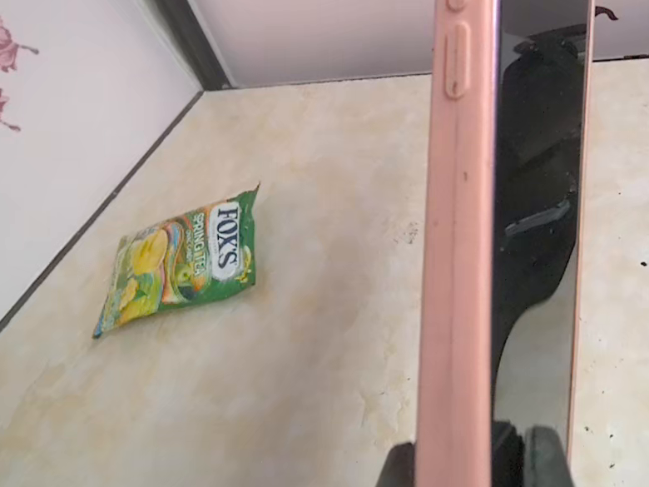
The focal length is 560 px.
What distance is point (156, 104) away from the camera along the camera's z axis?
0.884 m

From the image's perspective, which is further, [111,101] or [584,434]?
[111,101]

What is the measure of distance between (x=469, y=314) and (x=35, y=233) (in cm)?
75.5

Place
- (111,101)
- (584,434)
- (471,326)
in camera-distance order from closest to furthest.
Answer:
(471,326)
(584,434)
(111,101)

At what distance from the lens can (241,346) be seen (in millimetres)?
529

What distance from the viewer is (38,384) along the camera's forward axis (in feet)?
1.963

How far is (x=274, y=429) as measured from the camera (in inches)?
18.19

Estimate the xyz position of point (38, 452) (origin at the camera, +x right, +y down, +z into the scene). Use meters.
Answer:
(-0.217, 0.150, 0.544)

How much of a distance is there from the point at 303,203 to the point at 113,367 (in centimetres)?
21.7

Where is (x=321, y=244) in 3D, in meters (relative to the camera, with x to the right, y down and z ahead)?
(0.002, -0.002, 0.571)

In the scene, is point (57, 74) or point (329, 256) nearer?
point (329, 256)

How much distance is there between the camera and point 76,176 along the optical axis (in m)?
0.789

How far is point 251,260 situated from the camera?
0.571 m

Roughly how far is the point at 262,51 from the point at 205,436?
0.573 m

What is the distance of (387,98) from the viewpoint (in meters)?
0.696

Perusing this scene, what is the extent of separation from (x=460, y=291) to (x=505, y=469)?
0.081 ft

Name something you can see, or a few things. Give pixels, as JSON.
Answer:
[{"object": "phone", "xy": [542, 111]}]

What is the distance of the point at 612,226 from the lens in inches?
17.43
